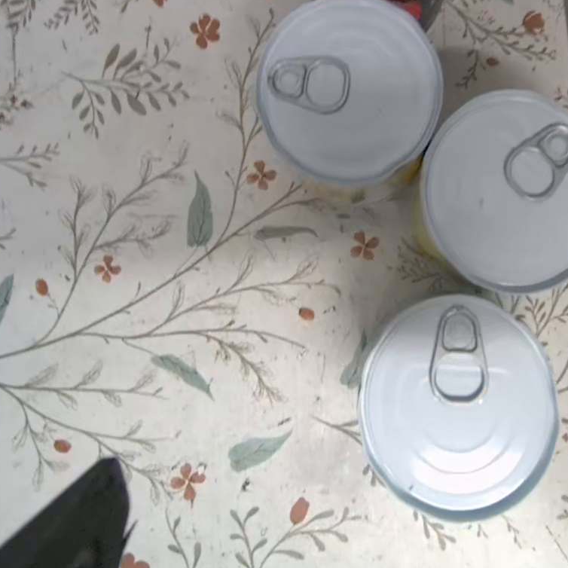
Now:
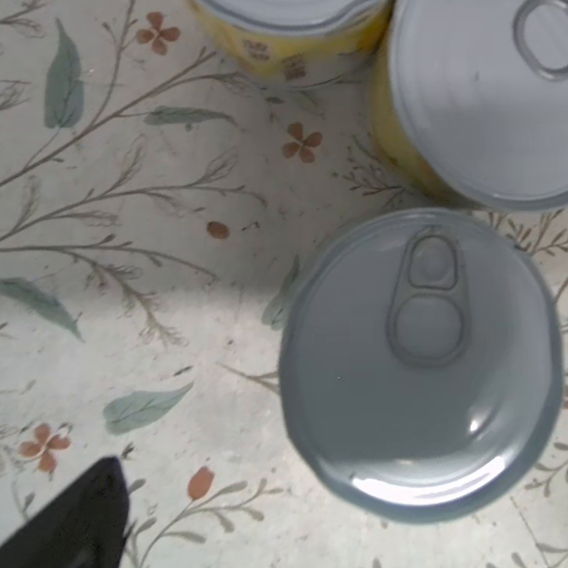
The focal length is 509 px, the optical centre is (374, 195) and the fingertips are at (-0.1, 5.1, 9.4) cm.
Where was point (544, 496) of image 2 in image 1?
out of view
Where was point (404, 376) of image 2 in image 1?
[443, 413]
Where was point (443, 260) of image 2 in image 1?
[466, 330]
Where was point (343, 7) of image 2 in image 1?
[389, 164]
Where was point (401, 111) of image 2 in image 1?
[431, 229]
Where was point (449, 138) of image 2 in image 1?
[465, 245]
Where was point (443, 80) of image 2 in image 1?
[458, 206]
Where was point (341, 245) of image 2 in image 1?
[394, 325]
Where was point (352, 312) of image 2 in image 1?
[404, 369]
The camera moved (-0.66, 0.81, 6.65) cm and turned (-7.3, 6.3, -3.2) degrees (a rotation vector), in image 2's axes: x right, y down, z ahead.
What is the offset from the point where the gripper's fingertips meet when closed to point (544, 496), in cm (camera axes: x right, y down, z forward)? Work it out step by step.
Same point in image 1: out of view, so can't triangulate
Depth: about 19.7 cm
Right of the camera: about 6.6 cm
Down from the camera: about 10.9 cm
From the fingertips = (right, down, depth) - fingertips = (6.6, 10.9, 19.7) - (-0.1, 5.1, 9.4) = (6.7, 5.8, 10.3) cm
Between the fingers? no
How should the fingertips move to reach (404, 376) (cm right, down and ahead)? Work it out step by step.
Same point in image 1: (443, 413)
Lens distortion: small, but non-square pixels can throw off triangulation
Depth: about 13.0 cm
Right of the camera: about 0.8 cm
Down from the camera: about 4.3 cm
From the fingertips = (right, down, depth) - fingertips = (0.8, 4.3, 13.0) - (-0.1, 5.1, 9.4) = (0.9, -0.8, 3.6) cm
Between the fingers? no
